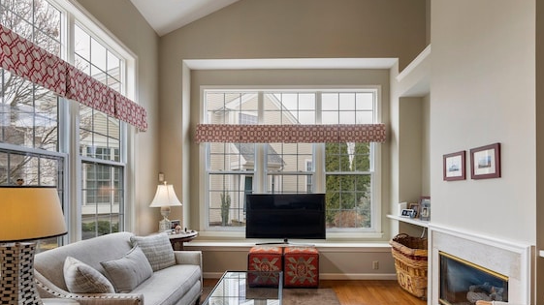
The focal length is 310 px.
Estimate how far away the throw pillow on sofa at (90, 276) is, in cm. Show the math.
Edges: (65, 283), (111, 283)
True size ≈ 31.2 cm
Apparent size = 111 - 65 = 46 px
Distance from the camera = focal length * true size / apparent size = 310 * 31.2 / 46 = 210.3 cm
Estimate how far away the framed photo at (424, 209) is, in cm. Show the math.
Edges: (425, 196), (424, 220)
True size ≈ 31.8 cm
Apparent size = sqrt((425 - 424)^2 + (220 - 196)^2) = 24 px
Distance from the camera = focal length * true size / apparent size = 310 * 31.8 / 24 = 410.8 cm
